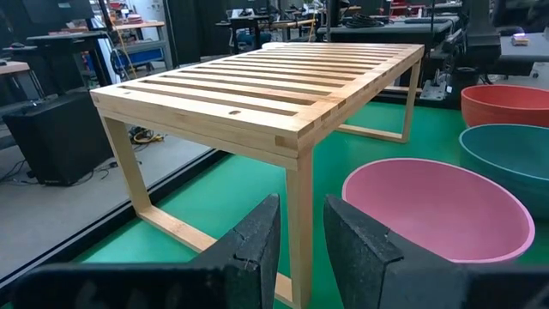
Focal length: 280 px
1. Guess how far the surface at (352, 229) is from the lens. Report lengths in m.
About 0.075 m.
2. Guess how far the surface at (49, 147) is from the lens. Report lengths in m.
About 1.862 m.
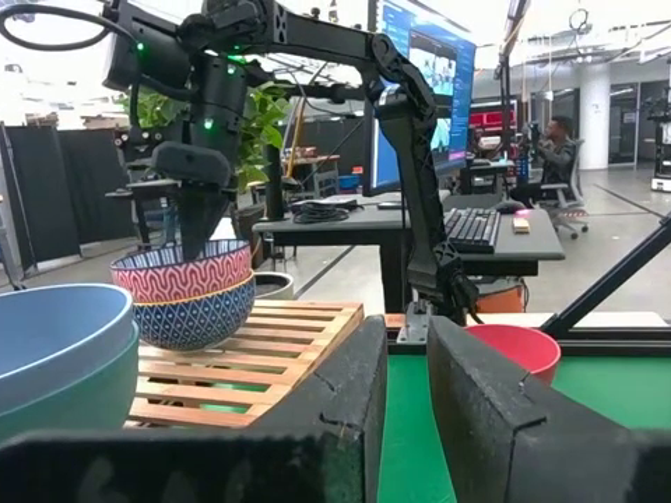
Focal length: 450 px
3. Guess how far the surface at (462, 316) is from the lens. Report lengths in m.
About 0.689 m.
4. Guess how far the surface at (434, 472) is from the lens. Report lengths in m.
About 0.458 m.
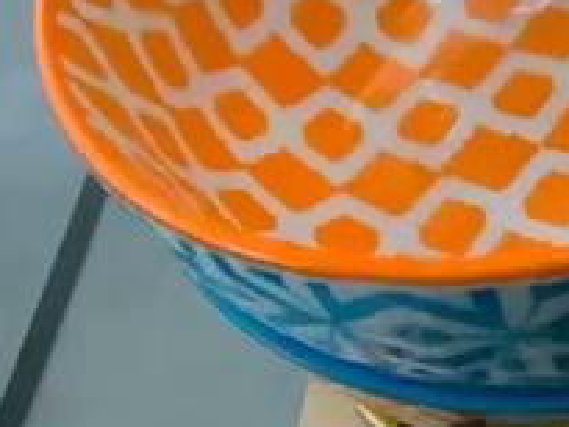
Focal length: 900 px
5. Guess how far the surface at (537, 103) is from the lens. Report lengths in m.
About 0.145 m.
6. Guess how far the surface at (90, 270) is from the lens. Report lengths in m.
About 1.747 m.
